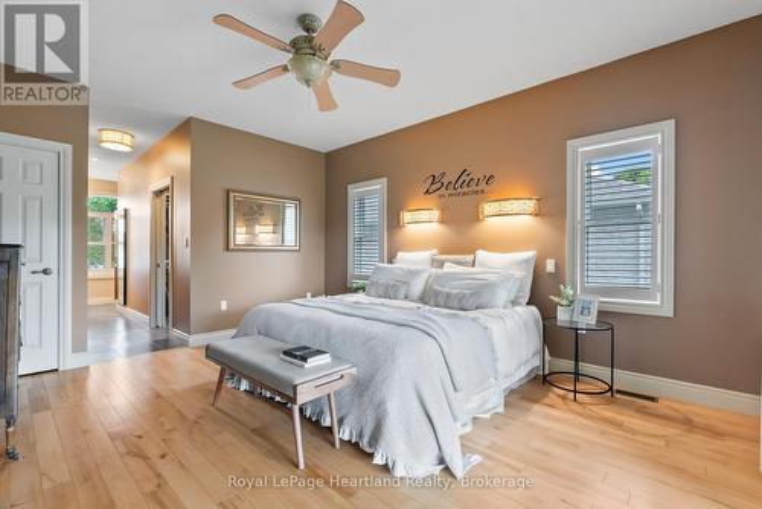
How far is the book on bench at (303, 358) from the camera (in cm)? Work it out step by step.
Edge pixels: (281, 352), (330, 361)
Physical span ~ 29.5 cm
Span in the image = sqrt((330 - 281)**2 + (361 - 352)**2) = 50 px
Focal length ~ 360 px
Depth = focal length * physical span / span in the image = 360 * 29.5 / 50 = 212.4 cm
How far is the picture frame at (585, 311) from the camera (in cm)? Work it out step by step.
Edge pixels: (584, 294), (584, 324)
Physical span ~ 25.0 cm
Span in the image = 324 - 294 = 30 px
Depth = focal length * physical span / span in the image = 360 * 25.0 / 30 = 300.0 cm
